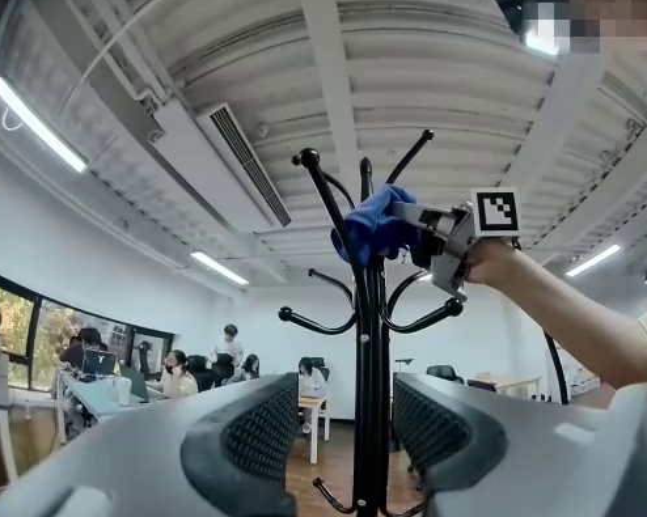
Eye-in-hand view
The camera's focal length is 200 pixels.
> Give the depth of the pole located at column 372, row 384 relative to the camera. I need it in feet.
0.7
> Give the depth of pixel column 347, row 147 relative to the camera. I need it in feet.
4.5
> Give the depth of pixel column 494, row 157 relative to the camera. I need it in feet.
4.6
